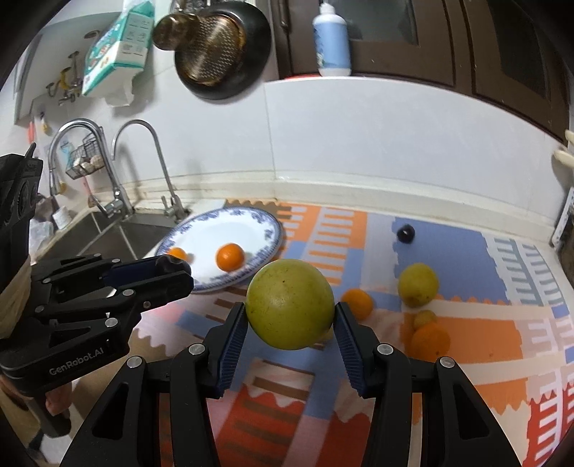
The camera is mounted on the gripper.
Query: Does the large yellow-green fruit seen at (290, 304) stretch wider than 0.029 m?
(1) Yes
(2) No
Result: (1)
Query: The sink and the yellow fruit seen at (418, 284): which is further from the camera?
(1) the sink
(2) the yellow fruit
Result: (1)
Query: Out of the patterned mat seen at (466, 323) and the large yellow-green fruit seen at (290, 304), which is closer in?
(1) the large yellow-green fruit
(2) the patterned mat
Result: (1)
